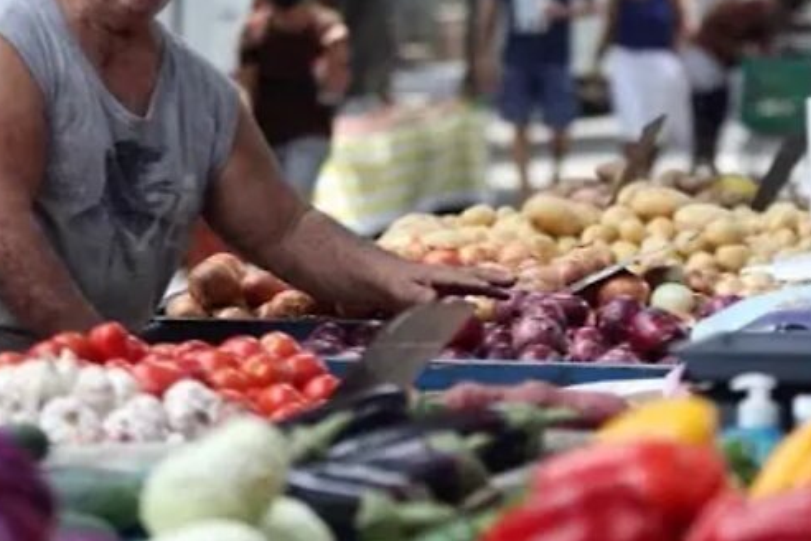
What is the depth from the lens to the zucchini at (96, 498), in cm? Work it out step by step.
Edges: (49, 481), (143, 481)
True size parallel to the image plane: about 12.7 cm
Apparent size = 143 - 49 = 94 px
Focal length: about 2760 px
Distance = focal length * true size / apparent size = 2760 * 12.7 / 94 = 372.9 cm
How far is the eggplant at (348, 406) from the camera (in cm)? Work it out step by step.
Edges: (281, 422), (409, 408)
True size parallel to the image plane: about 18.9 cm
Apparent size = sqrt((409 - 281)^2 + (422 - 408)^2) = 129 px
Distance = focal length * true size / apparent size = 2760 * 18.9 / 129 = 404.4 cm
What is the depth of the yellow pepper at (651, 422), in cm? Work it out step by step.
Edges: (599, 430), (716, 436)
True size parallel to the image plane: about 15.2 cm
Apparent size = sqrt((716 - 599)^2 + (436 - 430)^2) = 117 px
Distance = focal length * true size / apparent size = 2760 * 15.2 / 117 = 358.6 cm
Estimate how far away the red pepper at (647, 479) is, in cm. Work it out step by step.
Edges: (541, 464), (724, 487)
True size parallel to the image plane: about 22.6 cm
Apparent size = sqrt((724 - 541)^2 + (487 - 464)^2) = 184 px
Distance = focal length * true size / apparent size = 2760 * 22.6 / 184 = 339.0 cm
